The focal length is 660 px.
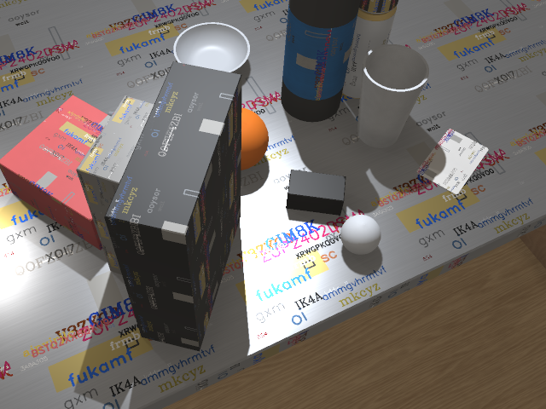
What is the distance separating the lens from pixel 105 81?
2.755 ft

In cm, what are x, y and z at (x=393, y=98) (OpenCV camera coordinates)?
(13.0, -11.5, 71.2)

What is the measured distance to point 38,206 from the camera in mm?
715

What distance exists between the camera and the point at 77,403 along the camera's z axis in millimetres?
611

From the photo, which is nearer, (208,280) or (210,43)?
(208,280)

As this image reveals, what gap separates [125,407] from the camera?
611mm

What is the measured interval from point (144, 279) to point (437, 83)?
50.8 cm

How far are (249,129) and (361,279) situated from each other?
0.669ft

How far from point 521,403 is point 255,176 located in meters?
0.94

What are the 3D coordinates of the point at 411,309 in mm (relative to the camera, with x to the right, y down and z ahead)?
(313, 238, 1491)

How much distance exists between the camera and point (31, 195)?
2.297 ft

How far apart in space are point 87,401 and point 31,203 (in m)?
0.24

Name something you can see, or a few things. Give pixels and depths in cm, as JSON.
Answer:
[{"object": "bowl", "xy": [212, 47], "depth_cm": 87.6}, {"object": "card", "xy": [452, 161], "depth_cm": 79.2}, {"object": "box", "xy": [316, 192], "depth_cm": 72.2}, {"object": "cup", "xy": [383, 101], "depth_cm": 72.1}]

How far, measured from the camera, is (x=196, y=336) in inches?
24.10

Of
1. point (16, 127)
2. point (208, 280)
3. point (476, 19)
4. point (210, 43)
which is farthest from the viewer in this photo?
point (476, 19)

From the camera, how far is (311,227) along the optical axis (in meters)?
0.73

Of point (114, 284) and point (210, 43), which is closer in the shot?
point (114, 284)

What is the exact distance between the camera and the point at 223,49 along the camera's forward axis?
875 mm
